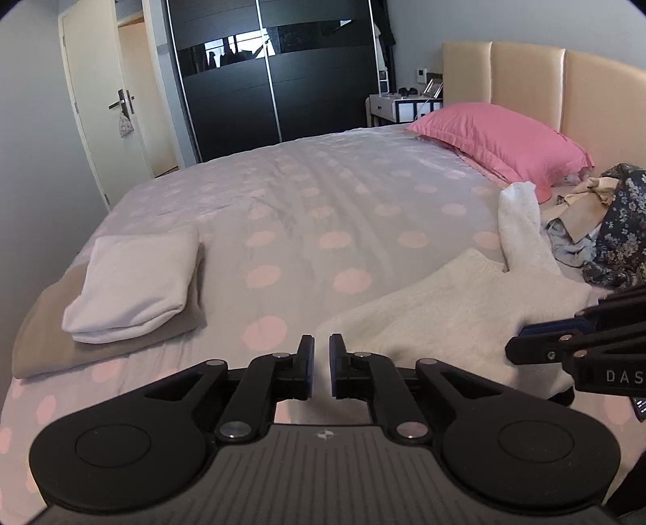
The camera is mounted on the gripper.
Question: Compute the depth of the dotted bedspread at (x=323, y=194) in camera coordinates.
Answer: 827 millimetres

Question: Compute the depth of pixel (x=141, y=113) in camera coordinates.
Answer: 1614 millimetres

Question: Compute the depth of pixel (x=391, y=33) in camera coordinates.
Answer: 1747 millimetres

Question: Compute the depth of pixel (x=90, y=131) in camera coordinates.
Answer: 1433 millimetres

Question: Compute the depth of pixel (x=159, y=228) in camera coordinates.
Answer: 776 millimetres

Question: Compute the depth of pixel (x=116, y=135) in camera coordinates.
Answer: 1535 millimetres

